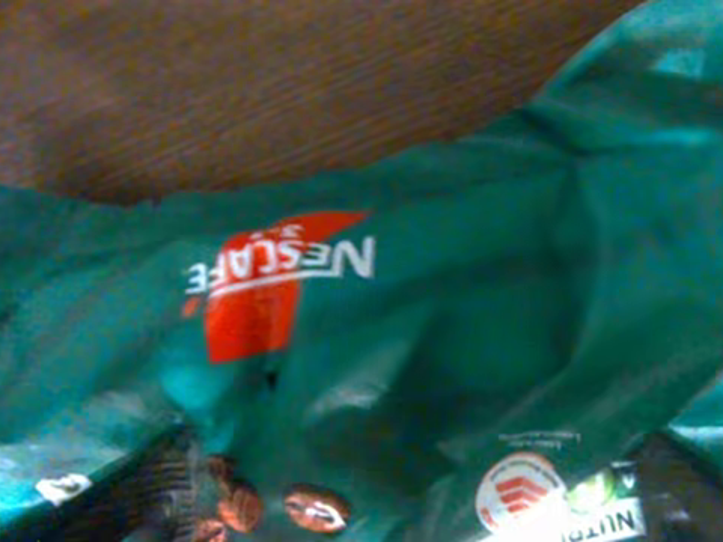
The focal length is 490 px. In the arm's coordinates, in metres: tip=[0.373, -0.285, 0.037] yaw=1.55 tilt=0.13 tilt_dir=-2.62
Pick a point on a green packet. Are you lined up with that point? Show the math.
Green packet: at (417, 330)
Going straight down, the gripper lands at: (420, 448)
Gap right in the image ≈ -0.001 m
Gap up in the image ≈ 0.029 m
Image right, in the arm's axes = (cos(yaw), sin(yaw)) = (cos(1.55), sin(1.55)) = (0.021, 1.000)
Image up, in the arm's axes = (-sin(yaw), cos(yaw)) = (-1.000, 0.021)
Move = gap right × image right + gap up × image up = -0.001 × (0.021, 1.000) + 0.029 × (-1.000, 0.021) = (-0.029, 0.000) m
Target = tip + move = (0.373, -0.285) + (-0.029, 0.000) = (0.344, -0.285) m
Length of the move = √((-0.029)² + 0.000²) = 0.029 m
Lined up (within 0.02 m)? 0.029 ≥ 0.02, so no
